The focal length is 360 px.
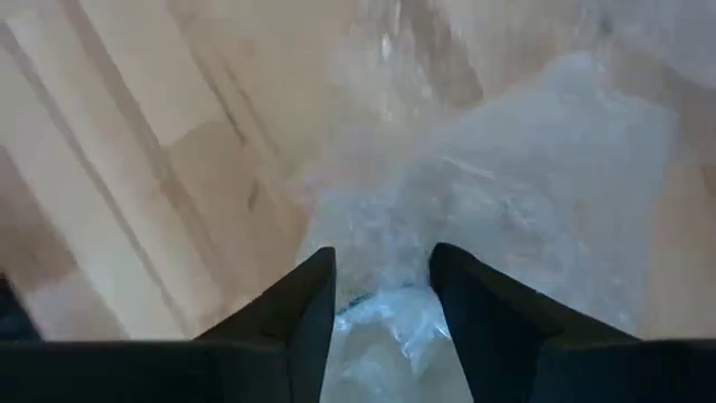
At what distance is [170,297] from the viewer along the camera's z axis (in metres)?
0.224

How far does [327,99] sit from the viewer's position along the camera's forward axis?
196 millimetres

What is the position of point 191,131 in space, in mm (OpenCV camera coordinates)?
(-94, -40, 205)

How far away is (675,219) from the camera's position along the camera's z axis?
197mm

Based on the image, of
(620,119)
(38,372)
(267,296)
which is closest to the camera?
(38,372)

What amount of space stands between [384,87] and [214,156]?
0.103m

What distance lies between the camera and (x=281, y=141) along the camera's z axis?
202mm

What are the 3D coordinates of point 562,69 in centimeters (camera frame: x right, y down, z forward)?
(10.5, -6.8, 18.5)

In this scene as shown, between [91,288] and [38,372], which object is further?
[91,288]

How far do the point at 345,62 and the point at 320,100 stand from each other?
0.93 inches

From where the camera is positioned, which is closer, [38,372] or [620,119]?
[38,372]

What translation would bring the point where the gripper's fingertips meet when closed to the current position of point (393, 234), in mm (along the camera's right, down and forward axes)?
(9, -1, 89)

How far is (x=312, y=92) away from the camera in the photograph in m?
0.196

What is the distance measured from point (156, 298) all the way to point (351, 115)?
16.5cm

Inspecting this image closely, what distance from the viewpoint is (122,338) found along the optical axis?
23.1 cm

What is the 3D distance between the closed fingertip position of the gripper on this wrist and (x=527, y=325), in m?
0.051

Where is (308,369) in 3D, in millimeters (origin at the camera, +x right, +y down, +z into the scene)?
(-9, 32, 69)

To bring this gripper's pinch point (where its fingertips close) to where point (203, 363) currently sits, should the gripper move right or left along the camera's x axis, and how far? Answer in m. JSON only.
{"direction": "left", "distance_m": 0.025}

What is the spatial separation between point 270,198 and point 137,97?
0.309ft

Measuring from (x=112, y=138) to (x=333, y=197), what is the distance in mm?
134

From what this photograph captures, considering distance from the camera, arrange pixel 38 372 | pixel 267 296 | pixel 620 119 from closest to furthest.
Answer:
pixel 38 372
pixel 267 296
pixel 620 119

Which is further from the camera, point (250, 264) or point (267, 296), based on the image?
point (250, 264)

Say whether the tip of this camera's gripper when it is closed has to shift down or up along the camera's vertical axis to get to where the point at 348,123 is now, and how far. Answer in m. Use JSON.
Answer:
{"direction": "up", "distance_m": 0.061}

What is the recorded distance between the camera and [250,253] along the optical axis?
21.5 centimetres

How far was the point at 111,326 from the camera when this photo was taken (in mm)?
230

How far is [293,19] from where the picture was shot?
0.190 meters

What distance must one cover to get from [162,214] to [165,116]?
5.7cm
